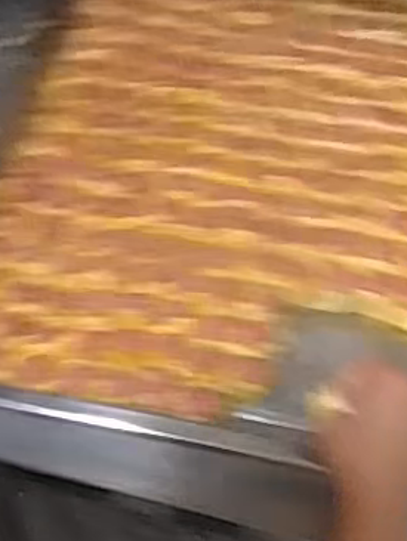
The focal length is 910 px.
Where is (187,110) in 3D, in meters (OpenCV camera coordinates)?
(-0.013, -0.136, 0.774)

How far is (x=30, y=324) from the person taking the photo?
65.5cm

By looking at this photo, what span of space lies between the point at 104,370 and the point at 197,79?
0.29 meters

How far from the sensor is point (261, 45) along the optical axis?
32.43 inches

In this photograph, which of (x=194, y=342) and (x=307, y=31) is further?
(x=307, y=31)

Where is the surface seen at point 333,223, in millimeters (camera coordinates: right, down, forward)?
(102, -37, 708)

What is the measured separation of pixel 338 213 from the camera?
0.71 meters

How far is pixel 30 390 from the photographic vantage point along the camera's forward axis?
2.035 feet

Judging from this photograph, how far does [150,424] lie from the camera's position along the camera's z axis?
1.991ft

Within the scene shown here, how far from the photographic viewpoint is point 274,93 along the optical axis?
78.6 cm

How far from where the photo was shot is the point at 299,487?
62.6 centimetres

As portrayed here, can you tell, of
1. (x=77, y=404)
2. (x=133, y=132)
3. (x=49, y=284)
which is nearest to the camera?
(x=77, y=404)

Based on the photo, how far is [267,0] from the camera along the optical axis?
33.65 inches

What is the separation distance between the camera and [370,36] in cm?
82.4

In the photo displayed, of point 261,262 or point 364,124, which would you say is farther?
point 364,124

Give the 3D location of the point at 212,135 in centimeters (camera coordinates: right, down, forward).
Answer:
(0.8, -11.3, 76.2)

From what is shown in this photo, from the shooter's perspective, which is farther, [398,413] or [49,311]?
[49,311]

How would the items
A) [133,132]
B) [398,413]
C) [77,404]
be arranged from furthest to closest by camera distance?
[133,132] → [77,404] → [398,413]

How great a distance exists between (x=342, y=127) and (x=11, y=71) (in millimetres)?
309

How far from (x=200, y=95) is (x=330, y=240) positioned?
18.4cm

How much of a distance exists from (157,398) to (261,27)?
0.39 m

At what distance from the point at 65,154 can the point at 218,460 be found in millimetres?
283

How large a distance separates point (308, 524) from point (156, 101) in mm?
376
